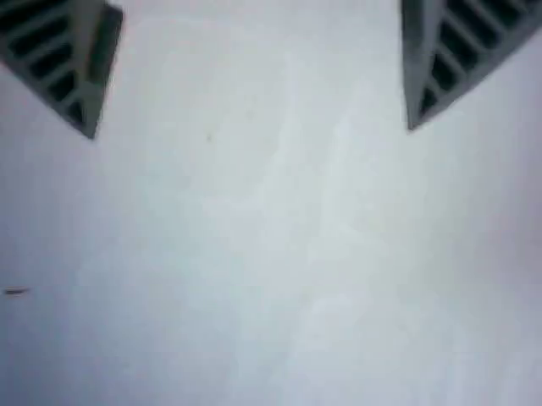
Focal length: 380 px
The distance of the white paper at 271,271 from point 298,299 is about 1 inch.
The distance from the camera to the white paper at 271,271 is 10 inches.
The estimated depth of point 206,180 from the camera is 10 inches.
